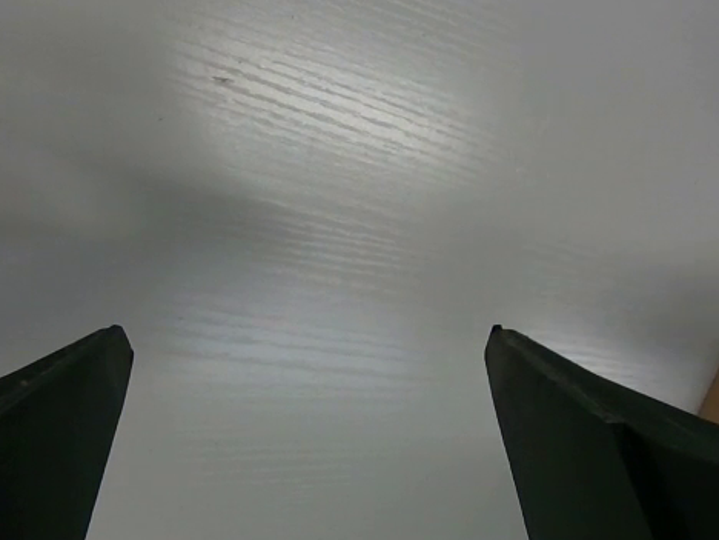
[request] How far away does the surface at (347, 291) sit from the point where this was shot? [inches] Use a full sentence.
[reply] By my estimate, the surface at (347, 291) is 8.5 inches from the camera.
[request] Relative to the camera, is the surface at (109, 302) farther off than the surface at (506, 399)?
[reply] Yep
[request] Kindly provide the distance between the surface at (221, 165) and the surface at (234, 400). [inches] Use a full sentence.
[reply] The real-world distance between the surface at (221, 165) and the surface at (234, 400) is approximately 3.3 inches.
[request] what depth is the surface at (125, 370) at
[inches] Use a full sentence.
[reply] Measured from the camera, the surface at (125, 370) is 5.7 inches away.
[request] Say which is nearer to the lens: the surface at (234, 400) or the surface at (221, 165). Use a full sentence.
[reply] Between the surface at (234, 400) and the surface at (221, 165), the lens is nearest to the surface at (221, 165).
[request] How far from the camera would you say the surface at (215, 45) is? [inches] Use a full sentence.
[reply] Relative to the camera, the surface at (215, 45) sits at a depth of 6.5 inches.
